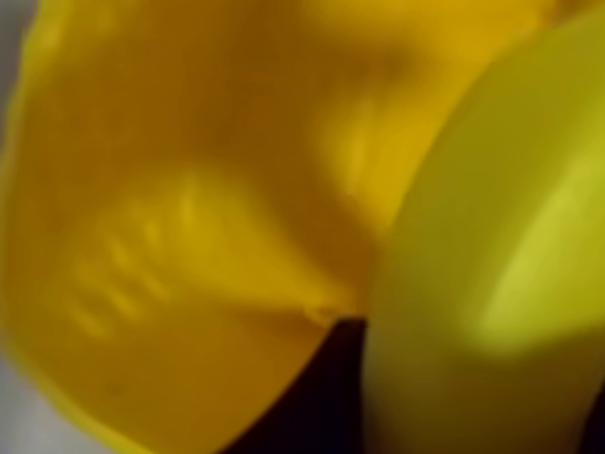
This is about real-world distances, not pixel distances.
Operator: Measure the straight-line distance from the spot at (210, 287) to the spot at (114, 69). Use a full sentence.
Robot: The estimated distance from the spot at (114, 69) to the spot at (210, 287) is 3.8 inches.
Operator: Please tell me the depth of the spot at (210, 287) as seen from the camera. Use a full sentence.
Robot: The spot at (210, 287) appears at a camera distance of 12.0 inches.
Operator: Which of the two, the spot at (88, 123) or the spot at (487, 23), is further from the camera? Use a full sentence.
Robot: Between the spot at (88, 123) and the spot at (487, 23), the object deeper in the scene is the spot at (487, 23).
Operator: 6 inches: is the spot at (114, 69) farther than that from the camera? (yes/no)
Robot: Yes.
